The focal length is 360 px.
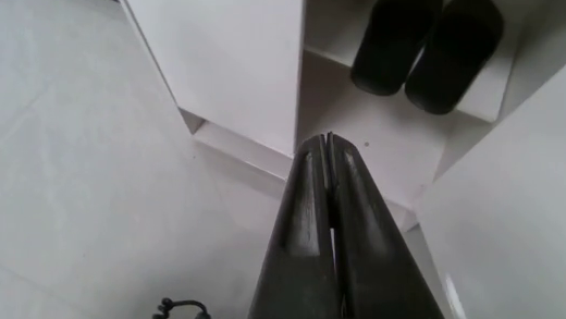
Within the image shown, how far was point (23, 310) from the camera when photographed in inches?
29.77

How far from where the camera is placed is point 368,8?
55.4cm

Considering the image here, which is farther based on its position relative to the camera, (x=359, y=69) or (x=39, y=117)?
(x=39, y=117)

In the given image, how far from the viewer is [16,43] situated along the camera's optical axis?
101.6cm

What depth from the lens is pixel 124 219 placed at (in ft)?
2.630

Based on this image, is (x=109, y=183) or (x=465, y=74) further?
(x=109, y=183)

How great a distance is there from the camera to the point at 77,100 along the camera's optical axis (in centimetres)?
93.2

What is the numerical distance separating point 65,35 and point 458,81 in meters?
1.006

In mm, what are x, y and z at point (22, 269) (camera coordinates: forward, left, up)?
(785, 560, -237)

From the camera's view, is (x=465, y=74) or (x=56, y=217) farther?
(x=56, y=217)

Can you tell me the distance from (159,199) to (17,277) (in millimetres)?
334

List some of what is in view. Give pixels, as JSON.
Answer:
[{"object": "black slippers", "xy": [427, 41]}]

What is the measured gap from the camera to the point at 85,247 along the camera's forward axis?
2.591 ft

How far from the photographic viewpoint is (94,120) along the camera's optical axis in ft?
2.958

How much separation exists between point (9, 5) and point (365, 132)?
1.039 meters

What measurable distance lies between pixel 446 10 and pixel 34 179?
0.913 meters

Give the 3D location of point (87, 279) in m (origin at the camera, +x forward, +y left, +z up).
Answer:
(0.767, 0.414, -0.254)

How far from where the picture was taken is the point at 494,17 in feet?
1.522
